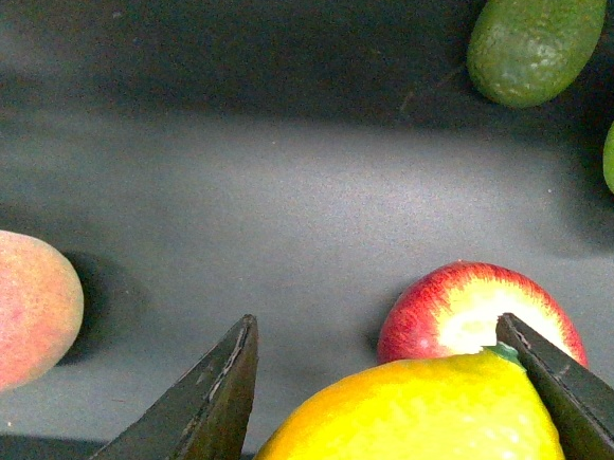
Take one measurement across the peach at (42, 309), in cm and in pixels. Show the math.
Actual size ≈ 6.0 cm
Opposite edges: (42, 241), (42, 374)
Apparent size = 374 - 241 = 133 px
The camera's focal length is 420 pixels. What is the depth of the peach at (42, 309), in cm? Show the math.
Distance from the camera = focal length · actual size / apparent size = 420 · 6.0 / 133 = 18.9 cm
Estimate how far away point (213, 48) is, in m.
0.257
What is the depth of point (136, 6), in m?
0.259
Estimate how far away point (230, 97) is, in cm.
25.1
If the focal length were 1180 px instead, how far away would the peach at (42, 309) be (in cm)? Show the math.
Distance from the camera = focal length · actual size / apparent size = 1180 · 6.0 / 133 = 53.2 cm
